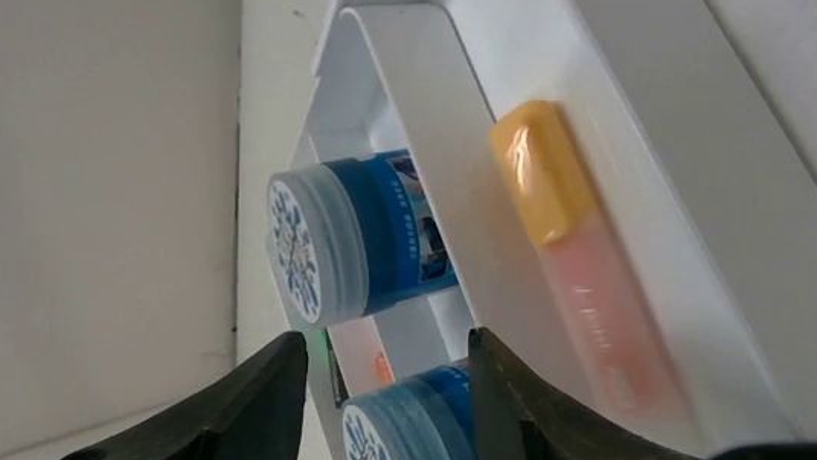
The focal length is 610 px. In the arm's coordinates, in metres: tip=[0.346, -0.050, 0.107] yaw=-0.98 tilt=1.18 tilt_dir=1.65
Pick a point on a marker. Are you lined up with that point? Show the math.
Marker: at (581, 252)
Where the gripper would land if it went straight down: (626, 281)
Error right in the picture ~ -0.017 m
Error up in the picture ~ 0.003 m
Picture right, in the arm's axes = (cos(yaw), sin(yaw)) = (cos(-0.98), sin(-0.98)) = (0.557, -0.830)
Picture up, in the arm's axes = (-sin(yaw), cos(yaw)) = (0.830, 0.557)
Move = error right * picture right + error up * picture up = -0.017 * (0.557, -0.830) + 0.003 * (0.830, 0.557) = (-0.007, 0.016) m
New position = tip + move = (0.346, -0.050) + (-0.007, 0.016) = (0.339, -0.034) m
Distance to move = sqrt((-0.007)**2 + 0.016**2) = 0.017 m
Lined up (within 0.02 m)? 0.017 < 0.02, so yes
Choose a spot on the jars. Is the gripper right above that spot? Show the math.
Jars: at (352, 252)
Where the gripper would land if it went straight down: (626, 281)
Error right in the picture ~ -0.068 m
Error up in the picture ~ -0.004 m
Picture right, in the arm's axes = (cos(yaw), sin(yaw)) = (cos(-0.98), sin(-0.98)) = (0.557, -0.830)
Picture up, in the arm's axes = (-sin(yaw), cos(yaw)) = (0.830, 0.557)
Move = error right * picture right + error up * picture up = -0.068 * (0.557, -0.830) + (-0.004) * (0.830, 0.557) = (-0.041, 0.054) m
New position = tip + move = (0.346, -0.050) + (-0.041, 0.054) = (0.305, 0.004) m
Distance to move = sqrt((-0.041)**2 + 0.054**2) = 0.068 m
Lined up (within 0.02 m)? 0.068 >= 0.02, so no
